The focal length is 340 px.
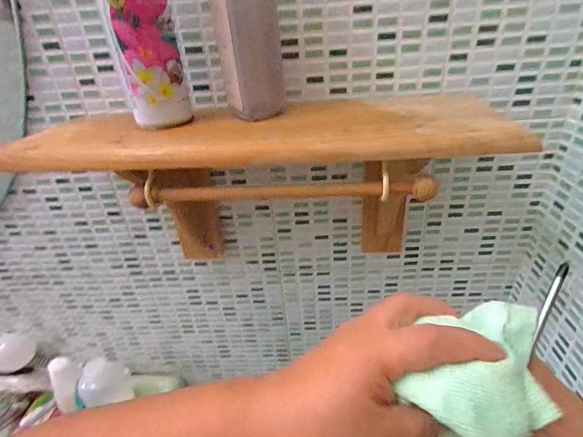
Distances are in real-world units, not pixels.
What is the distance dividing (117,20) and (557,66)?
426 mm

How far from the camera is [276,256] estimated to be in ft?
1.583

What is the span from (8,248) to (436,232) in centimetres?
60.6

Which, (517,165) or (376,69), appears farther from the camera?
(517,165)

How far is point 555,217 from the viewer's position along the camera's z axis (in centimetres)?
39.0

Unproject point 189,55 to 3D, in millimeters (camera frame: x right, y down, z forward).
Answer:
(-108, -174, 366)

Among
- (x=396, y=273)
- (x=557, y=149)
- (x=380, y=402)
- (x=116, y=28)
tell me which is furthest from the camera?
(x=396, y=273)

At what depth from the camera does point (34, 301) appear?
0.553 metres

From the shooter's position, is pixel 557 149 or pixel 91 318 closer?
pixel 557 149

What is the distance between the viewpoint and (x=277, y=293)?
514mm

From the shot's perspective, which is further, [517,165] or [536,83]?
[517,165]

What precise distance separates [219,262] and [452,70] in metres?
0.376

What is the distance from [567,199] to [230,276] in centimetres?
43.6

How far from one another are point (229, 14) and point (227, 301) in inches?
15.46

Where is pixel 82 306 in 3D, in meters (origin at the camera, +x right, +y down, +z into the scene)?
(-0.332, 0.141, 0.555)

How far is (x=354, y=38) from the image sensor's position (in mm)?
345

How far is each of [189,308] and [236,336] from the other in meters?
0.089

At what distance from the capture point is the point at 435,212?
0.434 meters

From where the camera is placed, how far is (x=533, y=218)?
1.399 feet

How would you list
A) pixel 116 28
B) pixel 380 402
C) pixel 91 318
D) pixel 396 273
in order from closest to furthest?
pixel 380 402, pixel 116 28, pixel 396 273, pixel 91 318

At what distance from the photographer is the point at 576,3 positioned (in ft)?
1.038

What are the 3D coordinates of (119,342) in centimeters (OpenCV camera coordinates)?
(-29.2, 21.2, 58.9)

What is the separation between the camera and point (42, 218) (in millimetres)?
470
